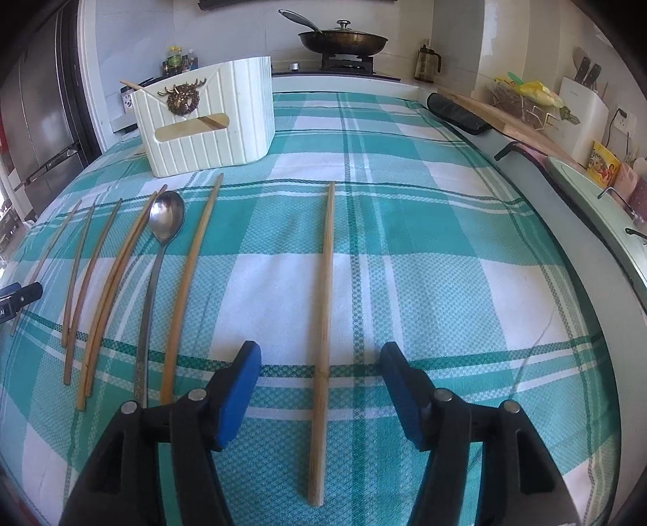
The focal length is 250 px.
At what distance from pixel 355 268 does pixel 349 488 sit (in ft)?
0.41

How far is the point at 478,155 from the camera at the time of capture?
0.28m

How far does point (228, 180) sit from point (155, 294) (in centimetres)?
14.5

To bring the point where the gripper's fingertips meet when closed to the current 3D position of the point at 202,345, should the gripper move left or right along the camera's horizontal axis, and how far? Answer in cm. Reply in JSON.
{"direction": "left", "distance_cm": 6.5}

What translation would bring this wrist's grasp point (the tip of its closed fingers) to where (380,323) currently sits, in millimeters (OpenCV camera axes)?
(33, -13, 3)

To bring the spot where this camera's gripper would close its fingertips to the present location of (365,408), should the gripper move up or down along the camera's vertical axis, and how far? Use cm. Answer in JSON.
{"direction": "down", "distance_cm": 2.3}

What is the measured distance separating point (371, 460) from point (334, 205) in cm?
18.0

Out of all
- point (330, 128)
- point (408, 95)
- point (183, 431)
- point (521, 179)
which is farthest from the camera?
point (408, 95)

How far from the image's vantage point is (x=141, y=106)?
0.550ft

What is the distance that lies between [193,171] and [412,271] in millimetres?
262

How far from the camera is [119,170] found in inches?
11.40

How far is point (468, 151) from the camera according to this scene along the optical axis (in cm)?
28.9

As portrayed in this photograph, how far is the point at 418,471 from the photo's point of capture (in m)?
0.08

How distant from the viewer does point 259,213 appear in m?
0.19

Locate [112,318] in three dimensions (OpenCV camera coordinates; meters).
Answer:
(-0.144, 0.027, 0.127)

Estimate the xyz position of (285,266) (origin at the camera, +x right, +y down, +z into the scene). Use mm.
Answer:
(-22, -9, 157)

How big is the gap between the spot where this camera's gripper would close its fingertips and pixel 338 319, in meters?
0.02

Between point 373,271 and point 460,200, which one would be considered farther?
point 460,200

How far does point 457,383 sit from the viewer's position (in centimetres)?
10.8

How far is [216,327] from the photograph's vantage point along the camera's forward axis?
129 mm

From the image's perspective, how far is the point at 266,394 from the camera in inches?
4.24

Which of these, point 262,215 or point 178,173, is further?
point 178,173

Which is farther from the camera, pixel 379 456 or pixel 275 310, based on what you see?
pixel 275 310

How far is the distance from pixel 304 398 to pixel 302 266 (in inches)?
3.20

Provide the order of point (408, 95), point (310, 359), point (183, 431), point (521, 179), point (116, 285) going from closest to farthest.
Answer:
point (183, 431)
point (310, 359)
point (116, 285)
point (521, 179)
point (408, 95)

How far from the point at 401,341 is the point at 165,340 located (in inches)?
5.28

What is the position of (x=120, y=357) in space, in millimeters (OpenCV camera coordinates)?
(-123, 48, 111)
